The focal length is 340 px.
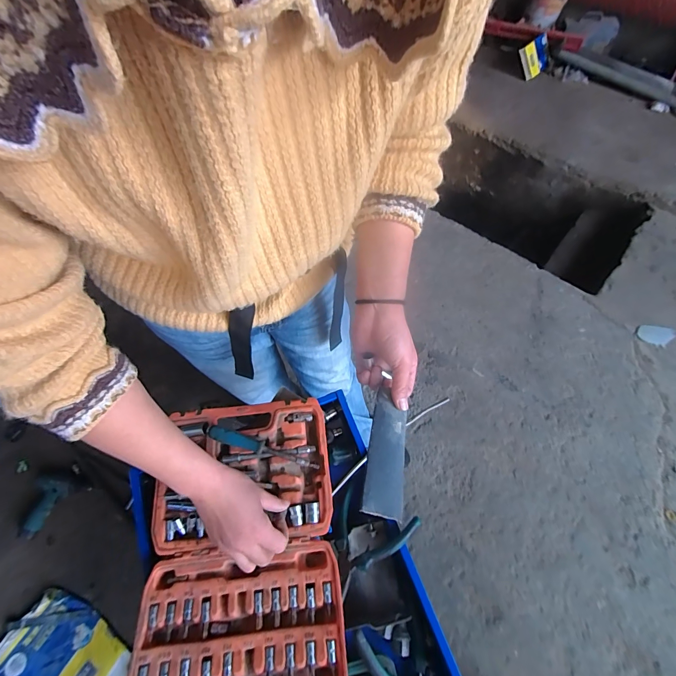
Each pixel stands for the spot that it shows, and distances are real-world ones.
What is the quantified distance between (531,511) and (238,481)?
3.635ft

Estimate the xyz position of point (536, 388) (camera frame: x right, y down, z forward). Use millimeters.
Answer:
(761, 192, 1306)

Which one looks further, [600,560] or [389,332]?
[600,560]

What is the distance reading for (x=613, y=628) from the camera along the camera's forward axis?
0.974 metres

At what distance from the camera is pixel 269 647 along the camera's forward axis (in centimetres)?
39.6

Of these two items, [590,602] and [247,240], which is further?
[590,602]

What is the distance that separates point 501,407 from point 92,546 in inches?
55.57

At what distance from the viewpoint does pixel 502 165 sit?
2.159 m

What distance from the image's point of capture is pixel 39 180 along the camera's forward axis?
18.3 cm

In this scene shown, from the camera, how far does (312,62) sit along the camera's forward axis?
0.188 m

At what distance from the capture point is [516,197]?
85.58 inches

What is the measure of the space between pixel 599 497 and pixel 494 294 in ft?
2.722

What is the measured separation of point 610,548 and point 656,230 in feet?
4.875

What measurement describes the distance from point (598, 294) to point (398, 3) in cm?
179.1

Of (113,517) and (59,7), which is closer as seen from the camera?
(59,7)

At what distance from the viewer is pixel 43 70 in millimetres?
126

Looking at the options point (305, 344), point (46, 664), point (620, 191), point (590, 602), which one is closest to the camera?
point (305, 344)

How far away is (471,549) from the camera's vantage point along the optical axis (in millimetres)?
1051

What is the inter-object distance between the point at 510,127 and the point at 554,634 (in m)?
2.412

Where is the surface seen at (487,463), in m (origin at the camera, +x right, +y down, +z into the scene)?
(0.517, 0.432, 1.175)

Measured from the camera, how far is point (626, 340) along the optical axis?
4.598 feet

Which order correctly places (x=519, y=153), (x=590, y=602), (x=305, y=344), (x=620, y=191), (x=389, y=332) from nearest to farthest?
(x=389, y=332) → (x=305, y=344) → (x=590, y=602) → (x=620, y=191) → (x=519, y=153)

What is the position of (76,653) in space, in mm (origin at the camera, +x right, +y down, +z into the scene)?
(-669, 806, 872)
